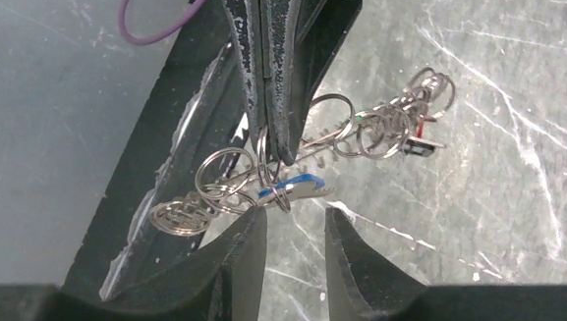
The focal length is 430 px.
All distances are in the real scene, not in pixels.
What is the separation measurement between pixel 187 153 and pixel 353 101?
18.0 cm

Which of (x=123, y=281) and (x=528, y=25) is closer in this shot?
(x=528, y=25)

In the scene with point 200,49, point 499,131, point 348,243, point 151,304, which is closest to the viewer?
point 151,304

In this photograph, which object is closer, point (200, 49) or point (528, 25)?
point (528, 25)

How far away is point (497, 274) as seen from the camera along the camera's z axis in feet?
1.225

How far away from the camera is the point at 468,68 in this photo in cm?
40.8

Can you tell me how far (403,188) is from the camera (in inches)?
15.87

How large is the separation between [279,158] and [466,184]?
30.8 cm

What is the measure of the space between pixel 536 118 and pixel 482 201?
0.309ft

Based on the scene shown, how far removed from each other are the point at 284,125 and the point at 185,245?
1.109 ft

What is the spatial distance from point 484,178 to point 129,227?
35.9 cm

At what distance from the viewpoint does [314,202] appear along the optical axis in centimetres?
41.9

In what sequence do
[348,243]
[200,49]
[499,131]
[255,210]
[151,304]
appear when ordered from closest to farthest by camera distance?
[151,304]
[348,243]
[255,210]
[499,131]
[200,49]

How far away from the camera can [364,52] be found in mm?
433

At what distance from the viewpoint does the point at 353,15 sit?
16.6 centimetres

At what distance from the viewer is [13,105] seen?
0.510m

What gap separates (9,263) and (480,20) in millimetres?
557

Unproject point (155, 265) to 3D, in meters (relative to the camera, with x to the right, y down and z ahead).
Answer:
(-0.130, 0.108, 0.443)

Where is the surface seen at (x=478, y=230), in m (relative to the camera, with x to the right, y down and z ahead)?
(0.180, 0.065, 0.383)

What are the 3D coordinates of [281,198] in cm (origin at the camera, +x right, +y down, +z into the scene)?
(0.0, 1.3, 14.9)

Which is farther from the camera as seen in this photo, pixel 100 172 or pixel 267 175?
pixel 100 172

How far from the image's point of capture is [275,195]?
146mm

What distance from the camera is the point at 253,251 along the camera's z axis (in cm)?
11.8
